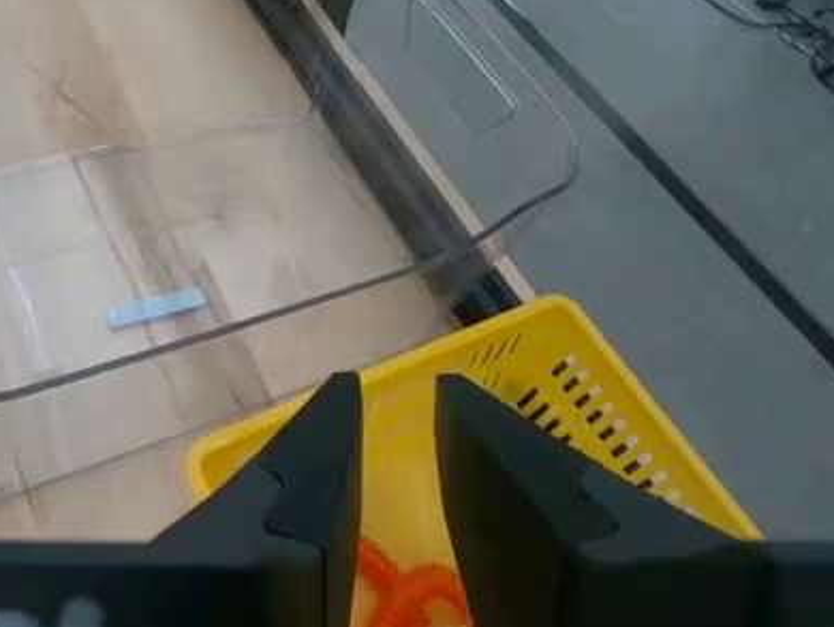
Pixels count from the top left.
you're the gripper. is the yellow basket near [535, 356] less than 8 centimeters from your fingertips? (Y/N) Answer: N.
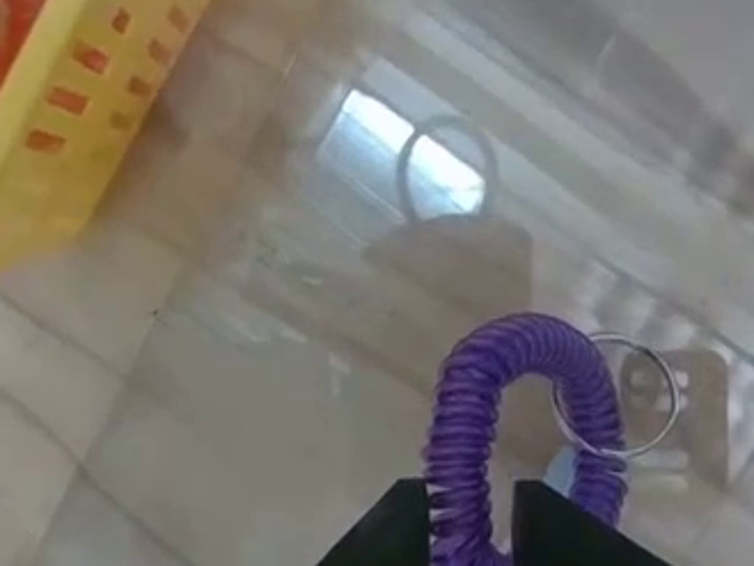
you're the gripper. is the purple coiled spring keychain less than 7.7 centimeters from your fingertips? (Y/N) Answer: Y.
